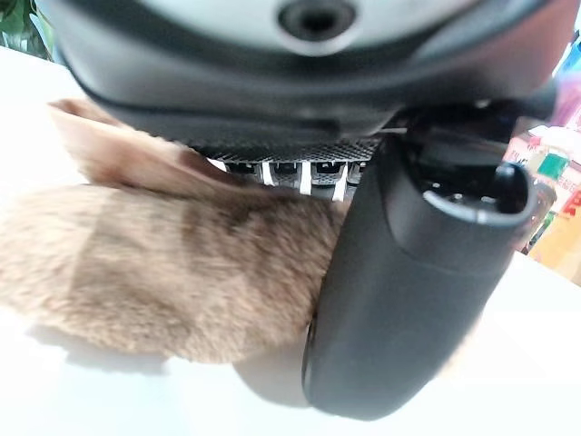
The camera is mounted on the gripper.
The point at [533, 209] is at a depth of five centimetres.
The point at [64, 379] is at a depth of nine centimetres.
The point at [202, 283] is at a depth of nine centimetres.
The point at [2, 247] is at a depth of nine centimetres.
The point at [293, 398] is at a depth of eleven centimetres.
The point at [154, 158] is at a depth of eight centimetres.
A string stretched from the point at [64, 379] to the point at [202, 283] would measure six centimetres.
